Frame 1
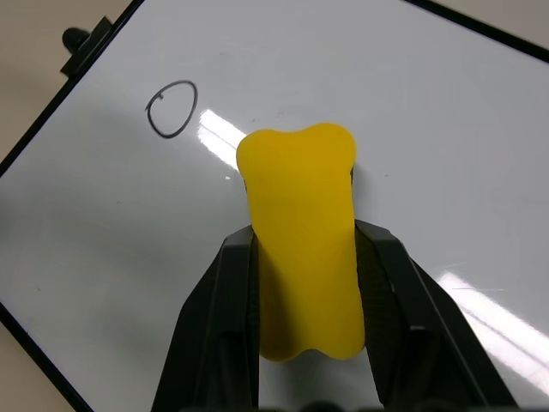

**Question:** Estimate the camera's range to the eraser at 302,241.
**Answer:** 89 mm

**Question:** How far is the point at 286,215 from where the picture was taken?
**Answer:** 90 mm

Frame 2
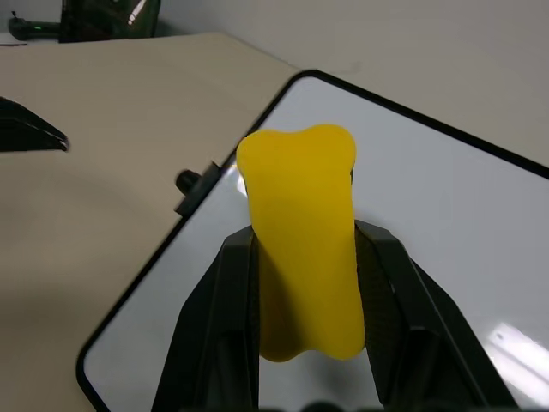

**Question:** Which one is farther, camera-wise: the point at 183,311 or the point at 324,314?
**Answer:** the point at 324,314

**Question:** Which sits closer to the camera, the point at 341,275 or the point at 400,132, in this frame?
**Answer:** the point at 341,275

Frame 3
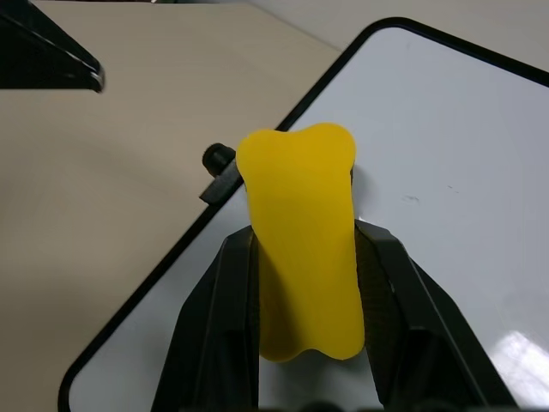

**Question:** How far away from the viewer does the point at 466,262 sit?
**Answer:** 100 mm

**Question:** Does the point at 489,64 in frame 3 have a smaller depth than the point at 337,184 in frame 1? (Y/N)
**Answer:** N

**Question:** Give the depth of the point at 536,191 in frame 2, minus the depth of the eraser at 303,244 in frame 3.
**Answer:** 31 mm

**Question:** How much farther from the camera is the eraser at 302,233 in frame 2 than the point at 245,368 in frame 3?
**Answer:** 26 mm

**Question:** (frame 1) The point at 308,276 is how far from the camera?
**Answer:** 89 mm

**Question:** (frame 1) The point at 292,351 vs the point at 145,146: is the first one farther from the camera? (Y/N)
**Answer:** N

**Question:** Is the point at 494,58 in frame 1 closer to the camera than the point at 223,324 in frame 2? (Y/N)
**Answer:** N

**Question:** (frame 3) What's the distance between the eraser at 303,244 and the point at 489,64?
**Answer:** 95 mm

